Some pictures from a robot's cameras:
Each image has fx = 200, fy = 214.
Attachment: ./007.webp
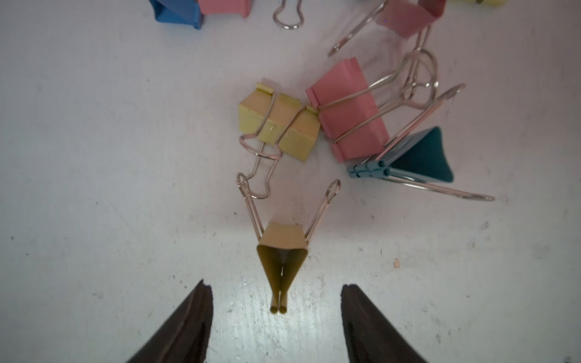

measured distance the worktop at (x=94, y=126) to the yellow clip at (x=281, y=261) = 170 mm
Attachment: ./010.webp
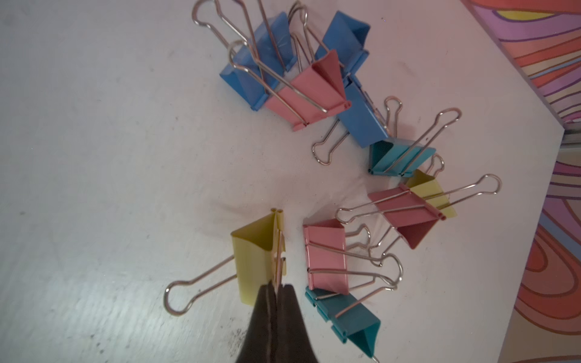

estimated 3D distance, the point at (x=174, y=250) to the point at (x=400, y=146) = 189 mm
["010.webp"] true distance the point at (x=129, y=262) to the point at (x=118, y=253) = 8 mm
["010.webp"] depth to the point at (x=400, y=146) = 171 mm
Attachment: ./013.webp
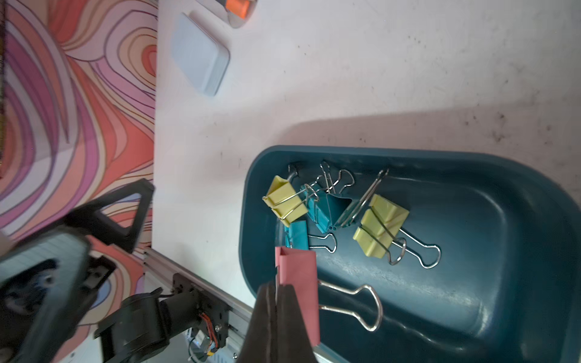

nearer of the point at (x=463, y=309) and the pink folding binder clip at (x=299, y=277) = the pink folding binder clip at (x=299, y=277)
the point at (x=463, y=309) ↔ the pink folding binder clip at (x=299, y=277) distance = 155 mm
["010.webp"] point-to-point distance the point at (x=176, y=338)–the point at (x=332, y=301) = 115 mm
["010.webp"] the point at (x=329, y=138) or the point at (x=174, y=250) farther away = the point at (x=329, y=138)
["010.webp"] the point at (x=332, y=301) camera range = 155 mm
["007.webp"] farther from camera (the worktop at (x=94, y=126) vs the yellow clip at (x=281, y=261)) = the worktop
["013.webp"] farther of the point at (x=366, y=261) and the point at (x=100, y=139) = the point at (x=100, y=139)
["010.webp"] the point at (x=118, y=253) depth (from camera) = 128 mm
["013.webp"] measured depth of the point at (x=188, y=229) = 455 mm
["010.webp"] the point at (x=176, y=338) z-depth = 143 mm
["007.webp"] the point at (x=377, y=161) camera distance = 99 mm
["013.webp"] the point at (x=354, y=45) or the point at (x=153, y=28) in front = the point at (x=354, y=45)
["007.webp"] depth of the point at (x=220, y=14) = 146 mm
